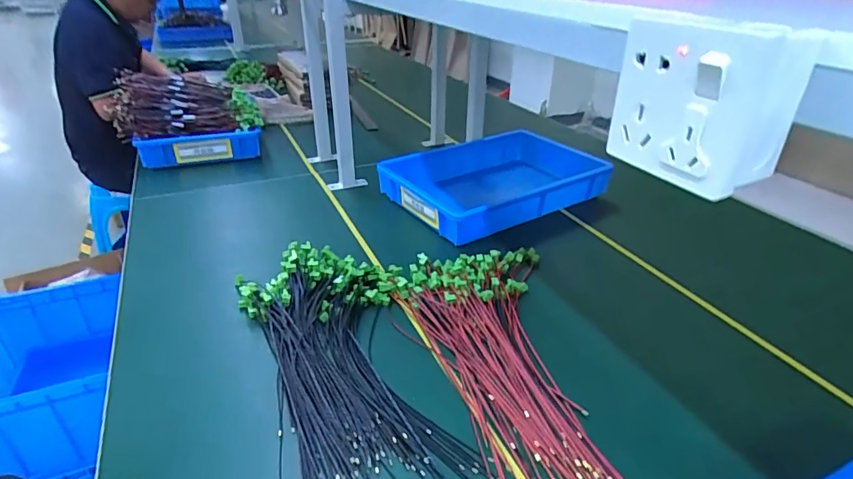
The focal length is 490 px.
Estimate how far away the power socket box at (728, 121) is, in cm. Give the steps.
Endpoints: (606, 151), (821, 33)
Real span ≈ 14.3 cm
Span in pixels = sqrt((821 - 606)^2 + (151 - 33)^2) = 245 px
Depth = focal length * real span / span in pixels = 490 * 14.3 / 245 = 28.6 cm
